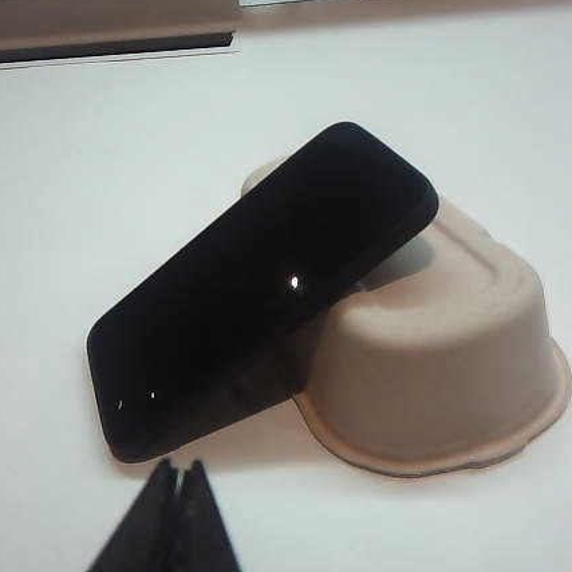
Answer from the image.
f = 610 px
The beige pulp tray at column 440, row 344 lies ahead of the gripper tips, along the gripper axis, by 10 cm.
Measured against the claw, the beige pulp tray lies right.
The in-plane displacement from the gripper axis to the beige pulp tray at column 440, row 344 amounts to 8 cm right and 6 cm down.
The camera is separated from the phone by 25 cm.
